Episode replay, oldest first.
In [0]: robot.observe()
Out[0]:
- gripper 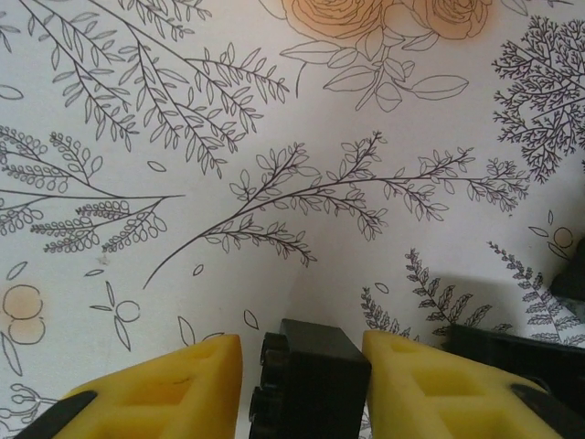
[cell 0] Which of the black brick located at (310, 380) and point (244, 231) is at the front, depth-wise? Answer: the black brick located at (310, 380)
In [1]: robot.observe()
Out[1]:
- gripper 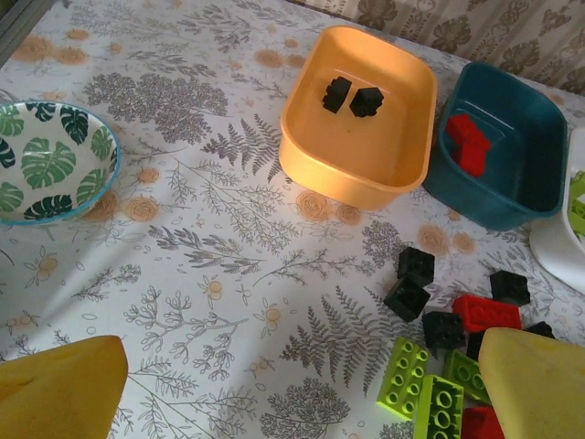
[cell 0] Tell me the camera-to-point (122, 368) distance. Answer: 10.4 centimetres
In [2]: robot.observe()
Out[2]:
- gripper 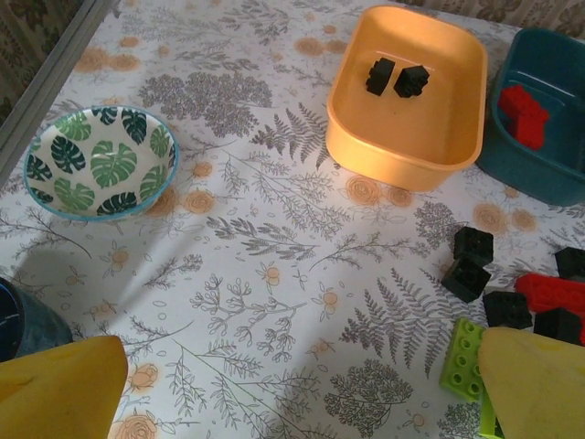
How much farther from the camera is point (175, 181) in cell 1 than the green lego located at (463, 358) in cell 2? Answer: 5.8 centimetres
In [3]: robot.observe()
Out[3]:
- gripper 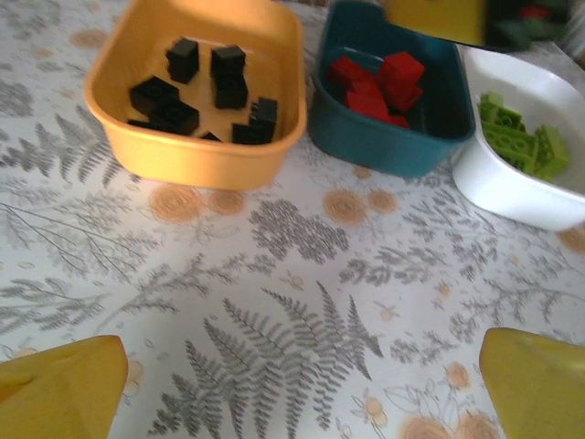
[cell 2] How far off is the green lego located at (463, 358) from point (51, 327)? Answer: 32.5 centimetres
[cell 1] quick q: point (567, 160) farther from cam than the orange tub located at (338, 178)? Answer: yes
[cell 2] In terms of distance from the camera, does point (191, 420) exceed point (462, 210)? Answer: no
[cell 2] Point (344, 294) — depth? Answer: 33.3 centimetres
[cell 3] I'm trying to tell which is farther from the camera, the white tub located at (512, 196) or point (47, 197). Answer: the white tub located at (512, 196)
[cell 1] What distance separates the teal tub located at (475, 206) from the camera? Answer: 41.2 centimetres
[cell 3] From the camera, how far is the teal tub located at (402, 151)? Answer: 32.8 centimetres
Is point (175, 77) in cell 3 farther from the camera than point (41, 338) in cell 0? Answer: yes
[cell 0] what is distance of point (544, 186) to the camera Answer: 12.3 centimetres
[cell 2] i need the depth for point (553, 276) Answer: 37.2 centimetres
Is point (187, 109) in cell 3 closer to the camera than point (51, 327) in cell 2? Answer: no
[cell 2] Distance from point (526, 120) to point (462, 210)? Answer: 15.2 centimetres
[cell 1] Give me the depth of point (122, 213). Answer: 33.3 centimetres
